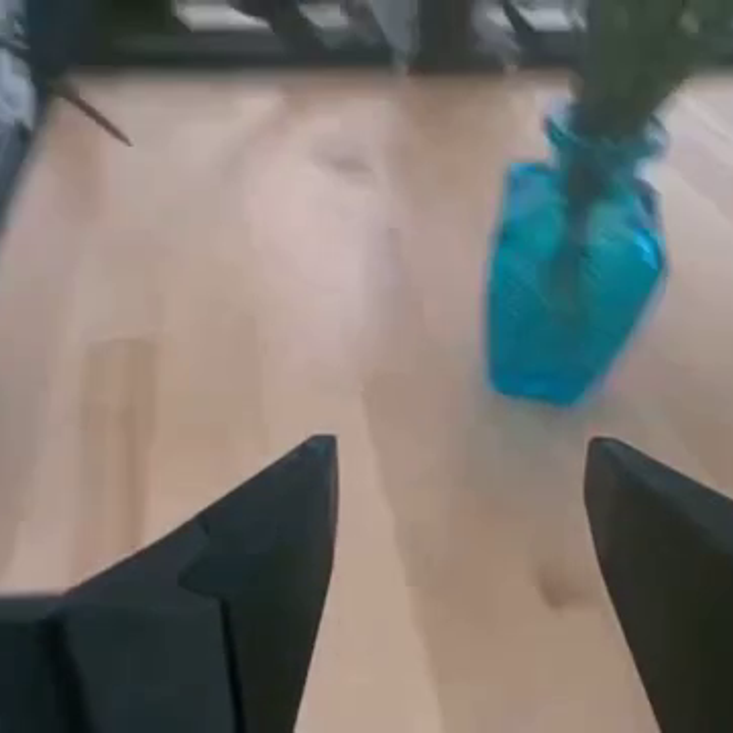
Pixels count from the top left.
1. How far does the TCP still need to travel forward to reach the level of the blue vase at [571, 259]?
157 millimeters
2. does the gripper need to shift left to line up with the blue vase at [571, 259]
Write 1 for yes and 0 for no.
0
